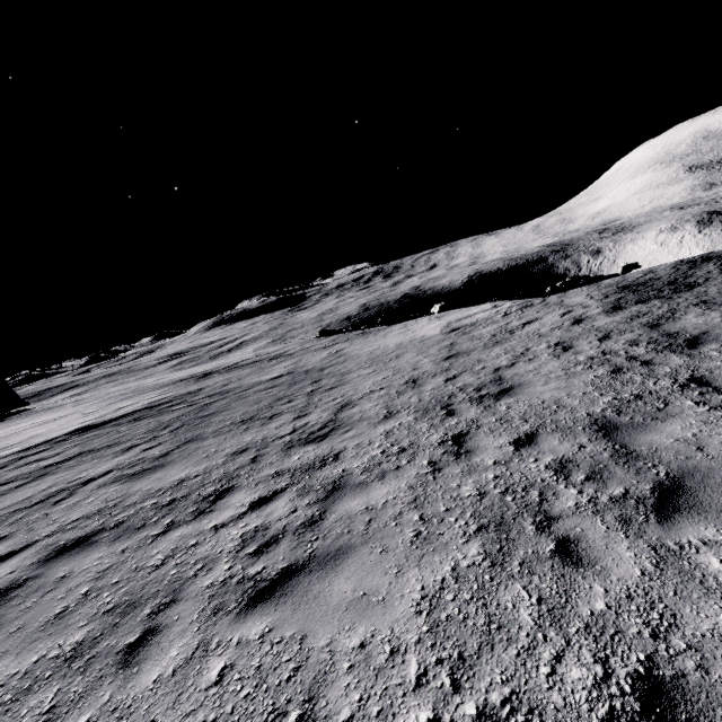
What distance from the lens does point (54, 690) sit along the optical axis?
3141mm

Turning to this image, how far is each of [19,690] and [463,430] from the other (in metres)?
6.05

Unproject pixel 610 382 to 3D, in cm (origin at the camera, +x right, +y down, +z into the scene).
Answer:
(480, 42, 694)

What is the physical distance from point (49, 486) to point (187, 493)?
479 centimetres

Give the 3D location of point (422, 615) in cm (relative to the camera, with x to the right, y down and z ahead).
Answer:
(52, 213, 303)

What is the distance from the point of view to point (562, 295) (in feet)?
55.0

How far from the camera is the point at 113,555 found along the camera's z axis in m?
5.02

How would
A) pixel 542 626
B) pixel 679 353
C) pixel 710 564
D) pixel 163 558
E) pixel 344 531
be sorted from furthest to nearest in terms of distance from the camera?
pixel 679 353 → pixel 163 558 → pixel 344 531 → pixel 710 564 → pixel 542 626

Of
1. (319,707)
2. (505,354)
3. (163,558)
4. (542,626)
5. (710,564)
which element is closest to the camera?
(319,707)

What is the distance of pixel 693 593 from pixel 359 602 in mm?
2613

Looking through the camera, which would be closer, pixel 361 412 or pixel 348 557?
pixel 348 557

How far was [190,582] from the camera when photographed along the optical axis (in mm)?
4102

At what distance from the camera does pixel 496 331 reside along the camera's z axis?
13703 mm

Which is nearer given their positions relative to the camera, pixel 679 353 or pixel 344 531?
pixel 344 531

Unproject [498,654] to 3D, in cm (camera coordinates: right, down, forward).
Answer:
(98, 210, 258)

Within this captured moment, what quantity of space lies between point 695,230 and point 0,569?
104 m

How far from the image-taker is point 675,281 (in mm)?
13109

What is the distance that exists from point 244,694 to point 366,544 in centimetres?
171

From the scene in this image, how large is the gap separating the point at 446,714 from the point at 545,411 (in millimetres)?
5103

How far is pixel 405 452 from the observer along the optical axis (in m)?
6.07

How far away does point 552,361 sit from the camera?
8969mm

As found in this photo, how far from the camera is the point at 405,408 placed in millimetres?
8258

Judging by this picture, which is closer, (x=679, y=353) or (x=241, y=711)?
(x=241, y=711)
